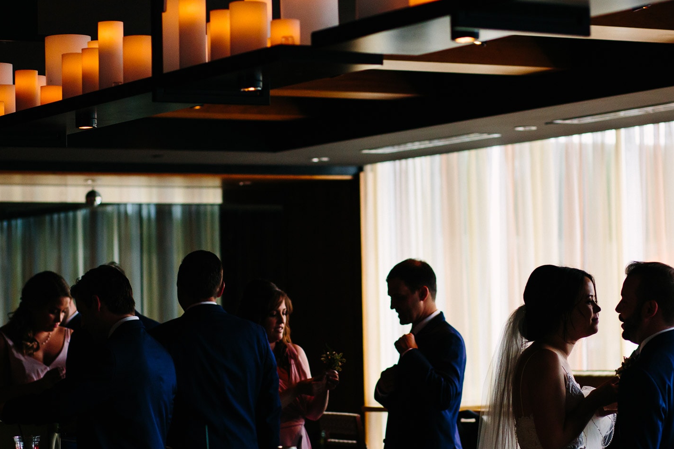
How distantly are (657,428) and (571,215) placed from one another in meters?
5.05

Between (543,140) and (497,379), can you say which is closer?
(497,379)

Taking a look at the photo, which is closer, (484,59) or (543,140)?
(484,59)

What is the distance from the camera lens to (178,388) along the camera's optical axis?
453cm

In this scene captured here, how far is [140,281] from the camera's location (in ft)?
32.0

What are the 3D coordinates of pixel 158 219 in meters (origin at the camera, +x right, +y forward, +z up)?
(-1.65, 9.93, 0.04)

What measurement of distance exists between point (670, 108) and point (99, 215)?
17.0 ft

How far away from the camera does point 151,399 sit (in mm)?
4302

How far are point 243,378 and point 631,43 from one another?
9.37 ft

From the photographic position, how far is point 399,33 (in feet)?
9.19

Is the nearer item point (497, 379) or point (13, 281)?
point (497, 379)

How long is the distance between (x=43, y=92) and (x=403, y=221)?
533 cm

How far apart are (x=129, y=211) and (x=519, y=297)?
363 centimetres

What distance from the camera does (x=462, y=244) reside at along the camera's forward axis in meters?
9.15

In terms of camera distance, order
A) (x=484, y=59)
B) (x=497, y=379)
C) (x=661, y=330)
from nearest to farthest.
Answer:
1. (x=661, y=330)
2. (x=497, y=379)
3. (x=484, y=59)

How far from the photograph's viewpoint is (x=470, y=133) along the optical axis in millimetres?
7715

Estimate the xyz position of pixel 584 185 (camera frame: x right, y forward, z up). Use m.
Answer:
(1.89, 8.21, 0.30)

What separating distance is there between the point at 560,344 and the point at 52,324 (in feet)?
11.1

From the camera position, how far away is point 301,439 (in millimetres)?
6052

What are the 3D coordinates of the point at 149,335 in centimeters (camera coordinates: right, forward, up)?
(-78, 449, -46)

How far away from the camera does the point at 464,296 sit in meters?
9.08

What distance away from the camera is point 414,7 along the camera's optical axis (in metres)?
2.70

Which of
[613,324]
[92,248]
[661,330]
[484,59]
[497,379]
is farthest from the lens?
[92,248]
